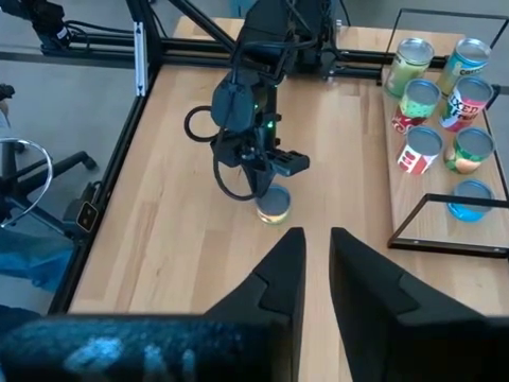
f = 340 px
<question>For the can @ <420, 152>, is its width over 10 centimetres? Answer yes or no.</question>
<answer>no</answer>
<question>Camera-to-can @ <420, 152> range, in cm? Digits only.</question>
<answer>57.7</answer>
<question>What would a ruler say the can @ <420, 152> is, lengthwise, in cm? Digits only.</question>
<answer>8.5</answer>
